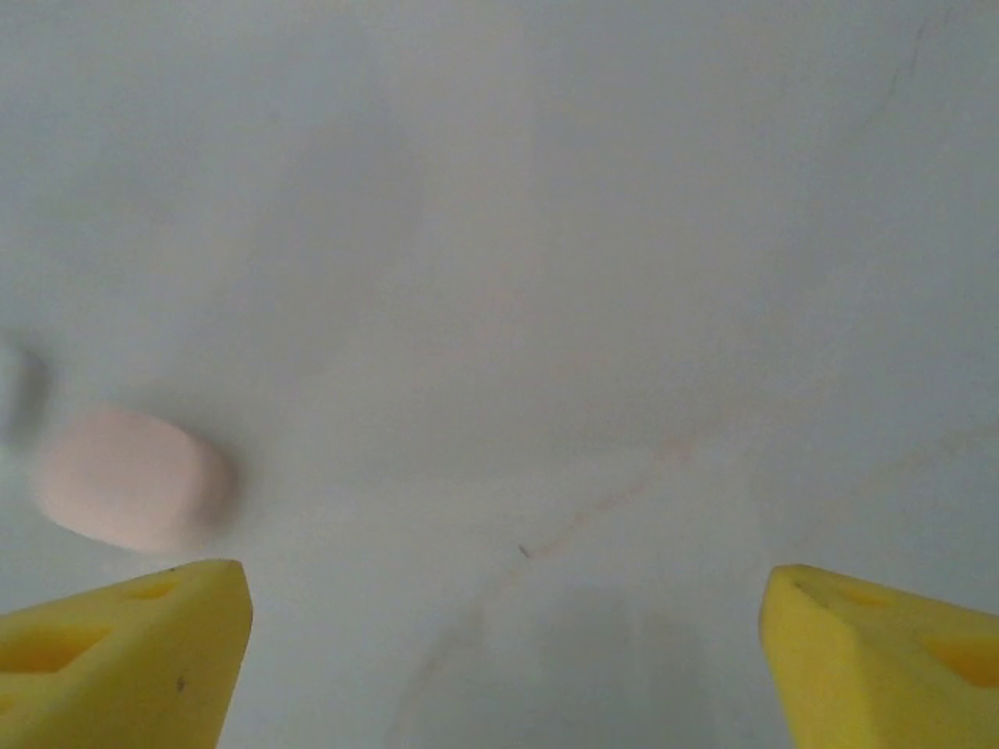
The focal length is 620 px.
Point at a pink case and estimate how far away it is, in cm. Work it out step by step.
Position in the image: (133, 479)
Edges: (109, 543), (156, 418)
Size in pixels = √((156 - 109)² + (543 - 418)²) = 134 px
Real size ≈ 4.1 cm
Depth = focal length · real size / size in pixels = 620 · 4.1 / 134 = 19.0 cm
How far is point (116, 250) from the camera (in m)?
0.259
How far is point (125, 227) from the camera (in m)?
0.263
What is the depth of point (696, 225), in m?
0.230
